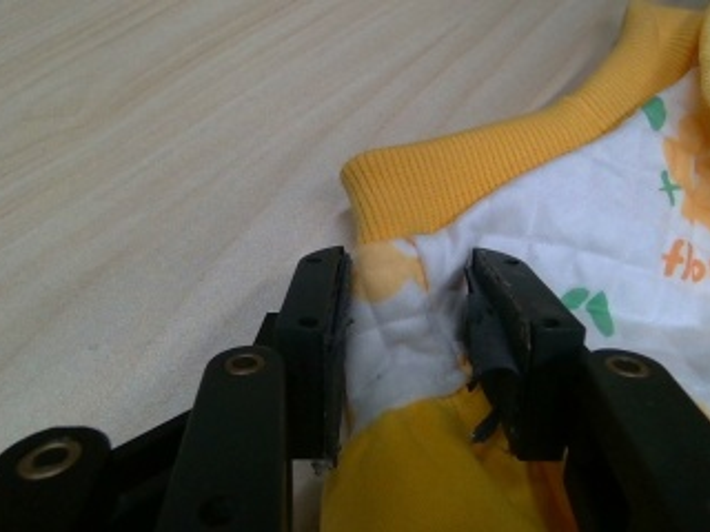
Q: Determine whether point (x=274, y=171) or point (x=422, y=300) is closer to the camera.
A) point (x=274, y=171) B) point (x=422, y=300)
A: B) point (x=422, y=300)
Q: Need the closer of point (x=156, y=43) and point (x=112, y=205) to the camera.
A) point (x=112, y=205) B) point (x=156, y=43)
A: A) point (x=112, y=205)
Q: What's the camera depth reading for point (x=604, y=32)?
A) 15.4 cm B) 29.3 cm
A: A) 15.4 cm
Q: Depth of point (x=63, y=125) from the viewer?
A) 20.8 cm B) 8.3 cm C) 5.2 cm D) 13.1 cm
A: D) 13.1 cm
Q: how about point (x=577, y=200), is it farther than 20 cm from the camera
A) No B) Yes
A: A) No
